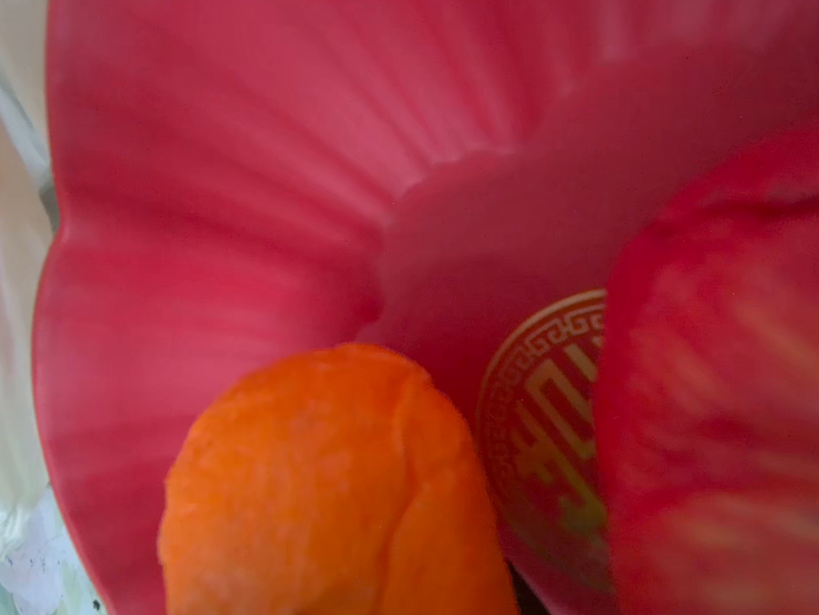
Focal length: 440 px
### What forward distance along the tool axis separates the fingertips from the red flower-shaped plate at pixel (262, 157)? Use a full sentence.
The remaining forward travel before the fingers are even with the red flower-shaped plate at pixel (262, 157) is 43mm.

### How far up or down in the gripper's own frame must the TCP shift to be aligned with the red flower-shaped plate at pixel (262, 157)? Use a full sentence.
In the end effector's frame, the vertical correction needed to align with the red flower-shaped plate at pixel (262, 157) is 76mm up.

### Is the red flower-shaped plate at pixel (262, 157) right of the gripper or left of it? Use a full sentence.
The lateral correction needed for the red flower-shaped plate at pixel (262, 157) is to the left.

